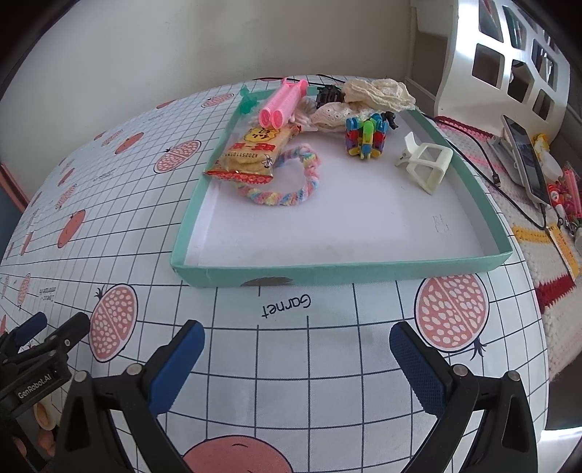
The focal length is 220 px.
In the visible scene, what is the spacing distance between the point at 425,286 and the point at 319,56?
23.99 inches

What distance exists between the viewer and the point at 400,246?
0.142 m

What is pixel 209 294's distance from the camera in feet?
0.450

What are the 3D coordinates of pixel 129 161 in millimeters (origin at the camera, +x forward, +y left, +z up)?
(288, 276, 148)

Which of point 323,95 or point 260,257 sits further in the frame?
point 323,95

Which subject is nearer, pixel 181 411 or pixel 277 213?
pixel 181 411

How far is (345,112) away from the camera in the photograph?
18.9 centimetres

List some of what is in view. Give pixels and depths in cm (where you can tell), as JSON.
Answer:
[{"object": "yellow snack packet", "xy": [251, 154], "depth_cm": 15.9}, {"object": "white lattice shelf", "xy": [509, 54]}, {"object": "phone", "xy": [523, 156]}, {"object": "multicoloured toy", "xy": [365, 136], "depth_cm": 17.4}, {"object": "pastel braided ring", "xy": [287, 192]}, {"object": "shallow teal tray", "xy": [338, 271], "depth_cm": 11.7}]

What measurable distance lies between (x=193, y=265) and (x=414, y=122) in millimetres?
315

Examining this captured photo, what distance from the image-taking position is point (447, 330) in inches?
4.15

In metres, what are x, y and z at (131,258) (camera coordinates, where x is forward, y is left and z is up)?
(0.164, 0.144, -0.009)

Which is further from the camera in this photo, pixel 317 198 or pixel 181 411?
pixel 317 198

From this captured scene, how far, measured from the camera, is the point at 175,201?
0.199m

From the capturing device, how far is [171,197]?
0.666 ft

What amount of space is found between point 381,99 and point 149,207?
10.23 inches

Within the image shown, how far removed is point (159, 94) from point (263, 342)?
0.719 metres

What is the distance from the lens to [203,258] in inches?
6.00

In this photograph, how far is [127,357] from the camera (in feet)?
0.374
